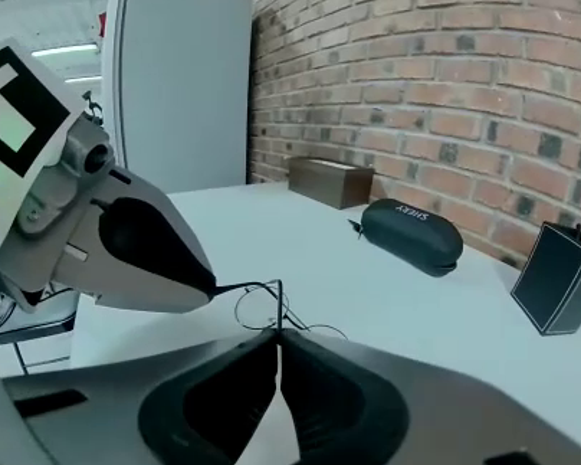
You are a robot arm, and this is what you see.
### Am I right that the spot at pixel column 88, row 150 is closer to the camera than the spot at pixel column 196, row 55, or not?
yes

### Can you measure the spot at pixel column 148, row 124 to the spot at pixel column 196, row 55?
approx. 30.9 cm

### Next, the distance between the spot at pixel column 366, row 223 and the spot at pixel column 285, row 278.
approx. 17.2 cm

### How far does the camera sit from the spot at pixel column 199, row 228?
approx. 36.3 cm

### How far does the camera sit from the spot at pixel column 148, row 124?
approx. 61.9 cm

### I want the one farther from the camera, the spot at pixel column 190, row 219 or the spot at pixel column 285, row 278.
the spot at pixel column 190, row 219

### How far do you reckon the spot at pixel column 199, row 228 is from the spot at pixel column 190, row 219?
approx. 4.8 cm

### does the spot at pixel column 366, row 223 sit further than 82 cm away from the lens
no

